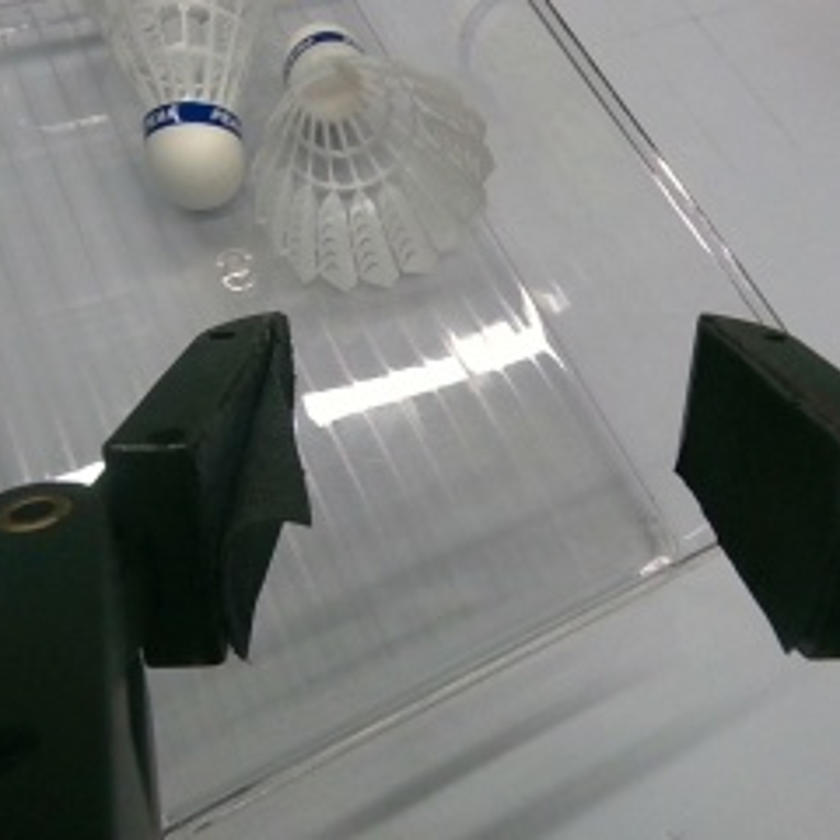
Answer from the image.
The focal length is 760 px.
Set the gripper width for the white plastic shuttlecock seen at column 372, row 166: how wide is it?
It measures about 6.2 cm.
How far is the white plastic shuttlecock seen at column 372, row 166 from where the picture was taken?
22.5 cm.
